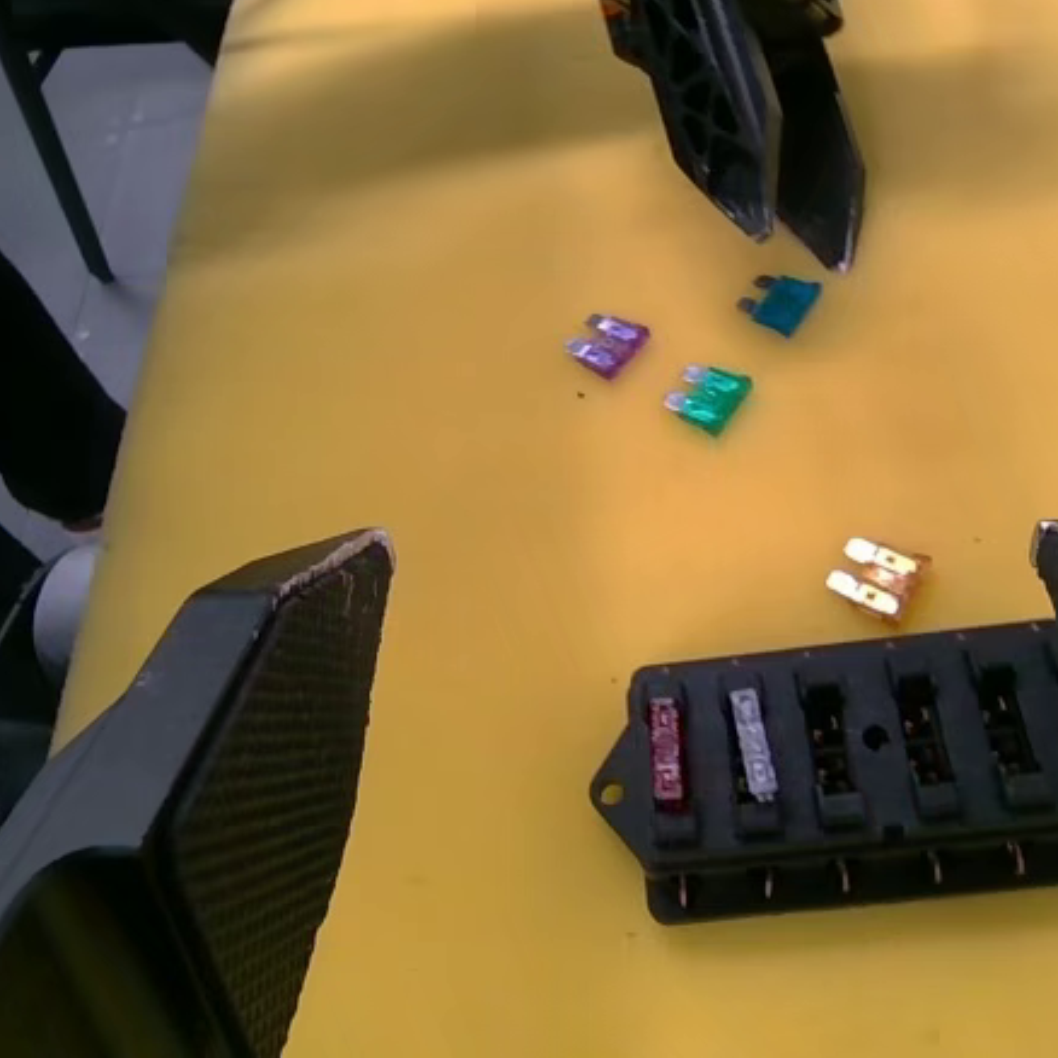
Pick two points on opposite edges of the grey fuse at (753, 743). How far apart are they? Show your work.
Physical size ≈ 2.0 cm
Opposite edges: (742, 688), (765, 802)
Size in the image = √((765 - 742)² + (802 - 688)²) = 116 px
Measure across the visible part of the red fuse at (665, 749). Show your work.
Physical size ≈ 2.0 cm
Opposite edges: (663, 696), (669, 809)
Size in the image = √((669 - 663)² + (809 - 696)²) = 113 px
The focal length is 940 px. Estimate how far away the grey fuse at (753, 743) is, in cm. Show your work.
Distance = focal length × physical size / size in the image = 940 × 2.0 / 116 = 16.2 cm
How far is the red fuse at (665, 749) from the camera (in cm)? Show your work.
Distance = focal length × physical size / size in the image = 940 × 2.0 / 113 = 16.6 cm
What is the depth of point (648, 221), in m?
0.274
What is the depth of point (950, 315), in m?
0.244
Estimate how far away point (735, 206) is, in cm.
23.8
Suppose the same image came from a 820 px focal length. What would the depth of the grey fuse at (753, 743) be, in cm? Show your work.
Distance = focal length × physical size / size in the image = 820 × 2.0 / 116 = 14.1 cm
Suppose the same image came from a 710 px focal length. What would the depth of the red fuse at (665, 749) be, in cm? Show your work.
Distance = focal length × physical size / size in the image = 710 × 2.0 / 113 = 12.6 cm
